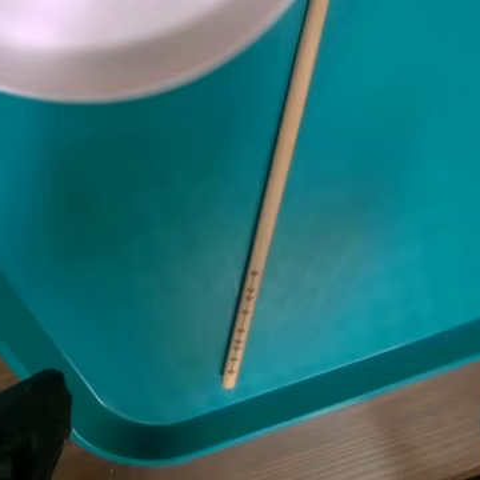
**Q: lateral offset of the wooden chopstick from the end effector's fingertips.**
0.4 centimeters to the right

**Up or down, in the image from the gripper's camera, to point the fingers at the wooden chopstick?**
up

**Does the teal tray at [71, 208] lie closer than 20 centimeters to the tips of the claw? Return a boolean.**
true

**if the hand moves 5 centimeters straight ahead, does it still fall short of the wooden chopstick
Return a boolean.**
true

